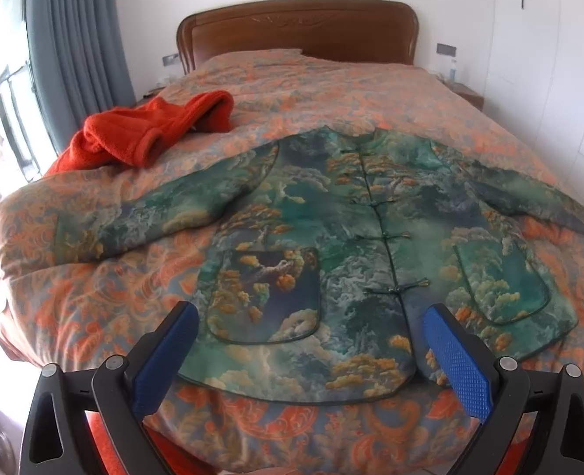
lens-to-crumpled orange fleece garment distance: 636 millimetres.
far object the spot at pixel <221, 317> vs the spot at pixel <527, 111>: The spot at pixel <527, 111>.
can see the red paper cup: No.
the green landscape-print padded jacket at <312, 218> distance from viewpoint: 416 millimetres.
